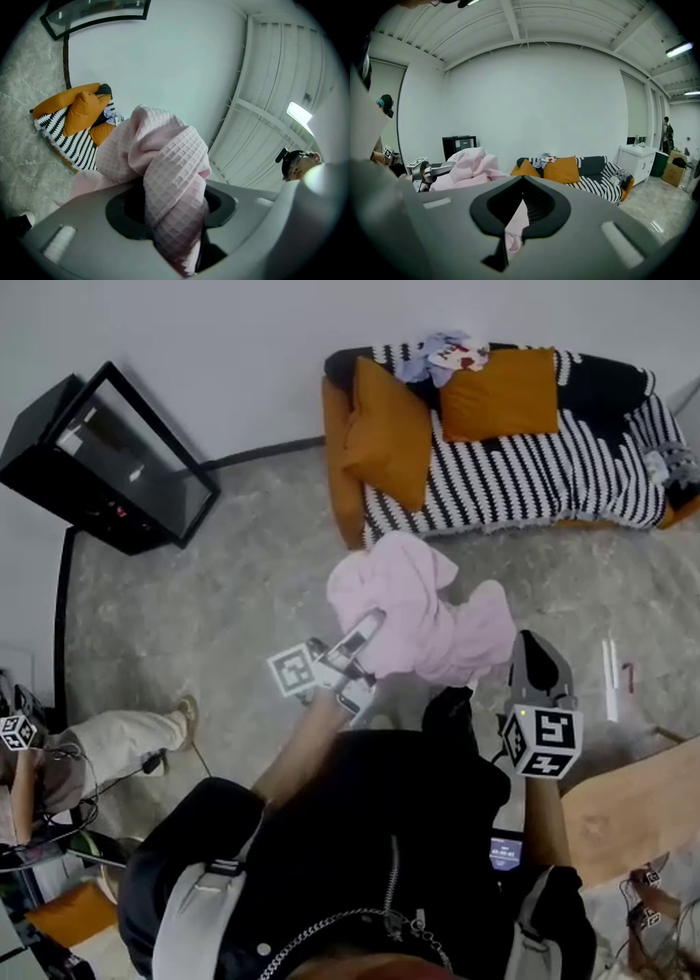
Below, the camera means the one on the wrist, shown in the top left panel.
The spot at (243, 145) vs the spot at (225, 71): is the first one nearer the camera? No.
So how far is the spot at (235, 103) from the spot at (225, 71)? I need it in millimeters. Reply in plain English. The distance separating the spot at (235, 103) and the spot at (225, 71) is roughly 645mm.
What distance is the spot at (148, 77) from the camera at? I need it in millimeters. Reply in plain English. The depth of the spot at (148, 77) is 824mm.
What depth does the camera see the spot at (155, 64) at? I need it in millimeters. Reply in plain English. The spot at (155, 64) sits 761mm from the camera.
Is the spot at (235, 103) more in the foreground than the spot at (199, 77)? No.
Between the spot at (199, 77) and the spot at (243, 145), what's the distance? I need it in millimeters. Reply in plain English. Measured in 3D, the distance from the spot at (199, 77) to the spot at (243, 145) is 1495mm.
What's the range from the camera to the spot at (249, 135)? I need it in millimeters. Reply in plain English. In this image, the depth of the spot at (249, 135) is roughly 1218mm.
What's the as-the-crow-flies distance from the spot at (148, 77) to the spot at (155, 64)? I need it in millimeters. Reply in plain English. The real-world distance between the spot at (148, 77) and the spot at (155, 64) is approximately 168mm.
